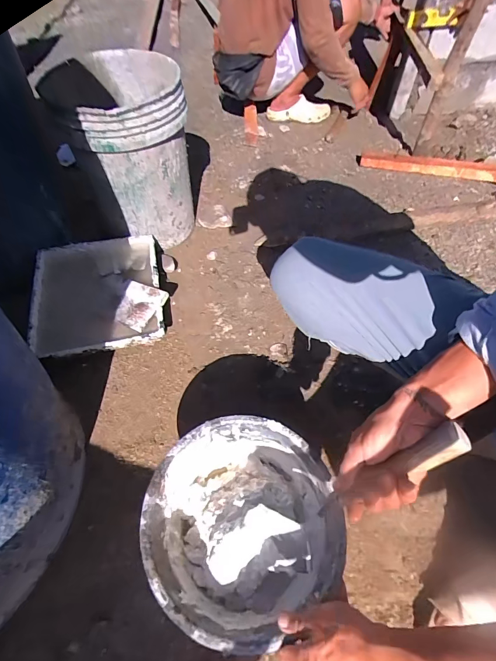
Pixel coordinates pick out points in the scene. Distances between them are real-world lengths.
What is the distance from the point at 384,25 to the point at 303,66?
2.241ft

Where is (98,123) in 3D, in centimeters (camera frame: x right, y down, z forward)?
(-29.8, -41.3, 71.8)

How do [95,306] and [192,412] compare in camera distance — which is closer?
[192,412]

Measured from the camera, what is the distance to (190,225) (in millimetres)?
1050

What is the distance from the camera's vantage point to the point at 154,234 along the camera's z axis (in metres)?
0.975

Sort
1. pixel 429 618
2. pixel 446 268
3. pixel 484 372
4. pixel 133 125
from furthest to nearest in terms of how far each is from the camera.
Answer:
pixel 446 268 → pixel 133 125 → pixel 429 618 → pixel 484 372

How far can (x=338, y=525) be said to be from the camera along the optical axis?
17.87 inches

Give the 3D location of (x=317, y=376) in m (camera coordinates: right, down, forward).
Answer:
(0.148, 0.099, 0.768)

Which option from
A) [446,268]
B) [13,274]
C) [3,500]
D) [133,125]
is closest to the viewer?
[3,500]

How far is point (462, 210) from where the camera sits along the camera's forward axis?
104.1 cm

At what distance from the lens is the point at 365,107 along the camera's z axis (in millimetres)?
1656

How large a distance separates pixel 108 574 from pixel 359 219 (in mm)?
1030

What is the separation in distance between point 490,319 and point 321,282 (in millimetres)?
187

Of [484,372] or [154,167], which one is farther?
[154,167]

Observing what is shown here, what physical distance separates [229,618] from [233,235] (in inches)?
35.13

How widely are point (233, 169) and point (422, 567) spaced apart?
1259 millimetres

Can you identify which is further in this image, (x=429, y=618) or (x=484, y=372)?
(x=429, y=618)

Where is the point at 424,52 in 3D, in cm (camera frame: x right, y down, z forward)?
(79.7, -125.3, 162.8)

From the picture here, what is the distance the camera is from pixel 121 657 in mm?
524

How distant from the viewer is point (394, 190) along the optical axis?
3.973ft

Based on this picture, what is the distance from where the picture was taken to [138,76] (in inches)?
34.68

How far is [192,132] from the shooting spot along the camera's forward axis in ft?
5.103

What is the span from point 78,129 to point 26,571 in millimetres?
795
